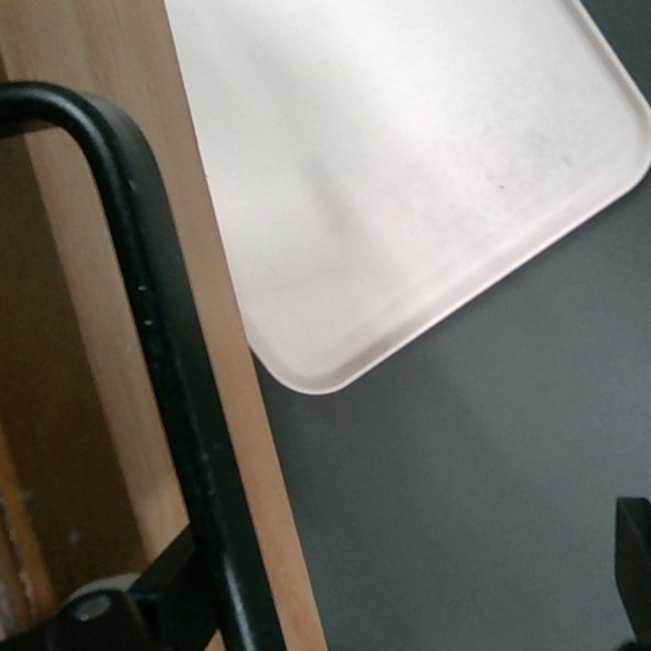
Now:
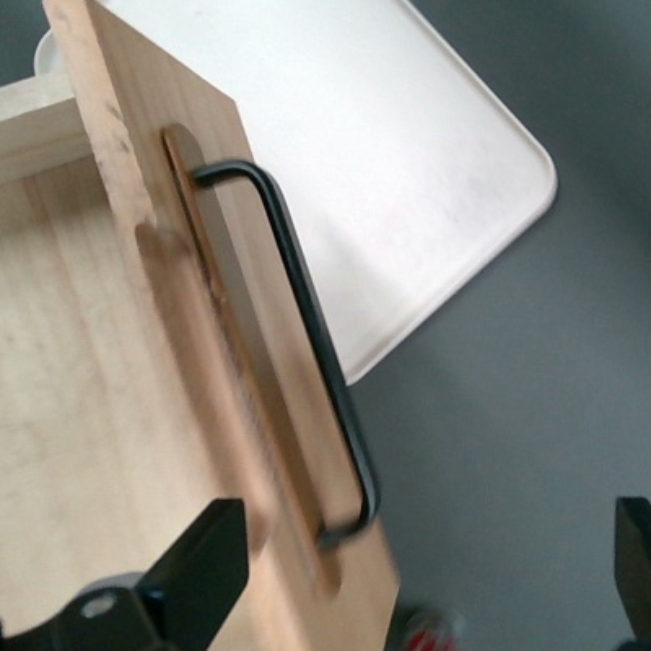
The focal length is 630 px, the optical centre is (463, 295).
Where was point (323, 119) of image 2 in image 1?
[327, 15]
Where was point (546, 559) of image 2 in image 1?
[558, 642]
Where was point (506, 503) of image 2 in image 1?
[518, 569]
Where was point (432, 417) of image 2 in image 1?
[434, 449]
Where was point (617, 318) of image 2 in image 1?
out of view
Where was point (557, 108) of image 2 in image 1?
out of view
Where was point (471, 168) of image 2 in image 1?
[533, 114]
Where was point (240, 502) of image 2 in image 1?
on the gripper
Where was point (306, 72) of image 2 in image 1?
out of view
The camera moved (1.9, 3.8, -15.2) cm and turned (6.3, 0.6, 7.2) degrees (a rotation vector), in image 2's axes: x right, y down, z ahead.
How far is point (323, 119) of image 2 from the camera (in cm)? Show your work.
Match in image 1: (327, 15)
Lens distortion: small
Without the rotation = (327, 15) rotated by (-6.3, -0.6, -7.2) degrees = (297, 112)
Disparity in x = 297 - 323 = -26 px
Pixels from centre = 297 - 463 = -166 px
Depth = (focal length · move right - pixels from centre · move ahead) / disparity = (630 · 1.9 - (-166) · (-15.2)) / (-26) = (1197 - 2523.2) / (-26) = -1326.2 / (-26) = 51.0 cm
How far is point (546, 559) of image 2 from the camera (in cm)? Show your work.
Match in image 1: (558, 642)
Lens distortion: small
Without the rotation = (558, 642) rotated by (-6.3, -0.6, -7.2) degrees = (608, 722)
Disparity in y = 722 - 559 = 163 px
Pixels from centre = 722 - 295 = 427 px
Depth = (focal length · move down - pixels from centre · move ahead) / disparity = (630 · 3.8 - 427 · (-15.2)) / 163 = (2394 - (-6490.4)) / 163 = 8884.4 / 163 = 54.5 cm
